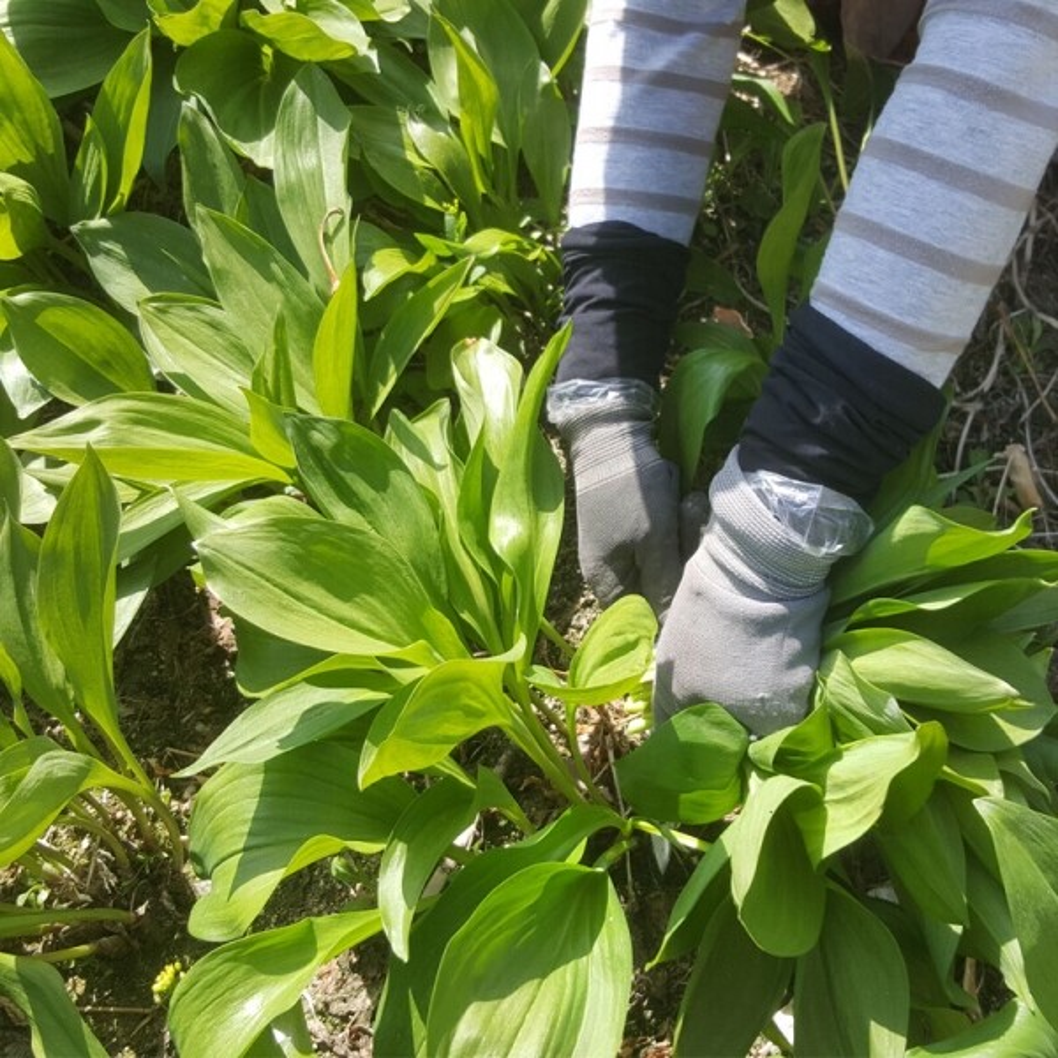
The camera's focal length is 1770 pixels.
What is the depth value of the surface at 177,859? 45.9 in.
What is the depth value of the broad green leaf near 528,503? 42.0 in.
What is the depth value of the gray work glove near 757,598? 42.2 in.
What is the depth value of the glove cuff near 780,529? 41.6 in.
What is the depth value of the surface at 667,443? 47.2 in.
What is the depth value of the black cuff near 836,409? 41.3 in.
